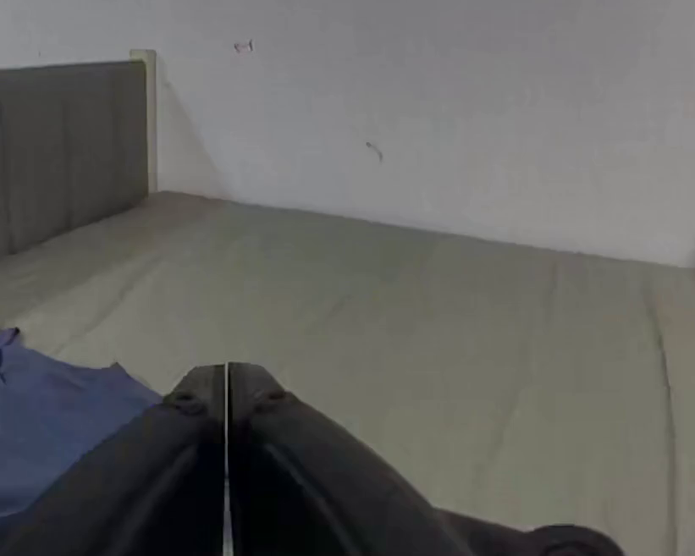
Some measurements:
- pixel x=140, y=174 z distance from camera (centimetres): 110.3
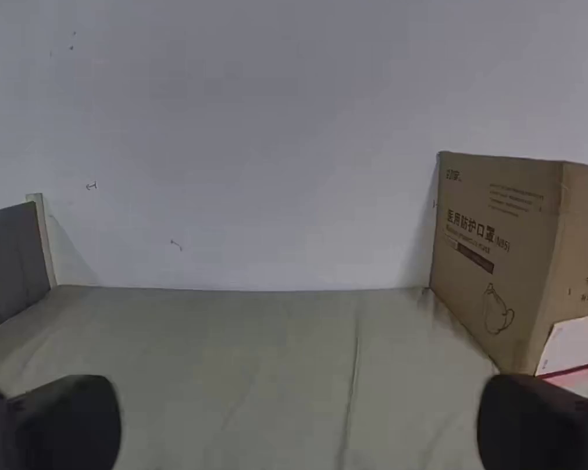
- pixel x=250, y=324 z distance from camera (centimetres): 91.2
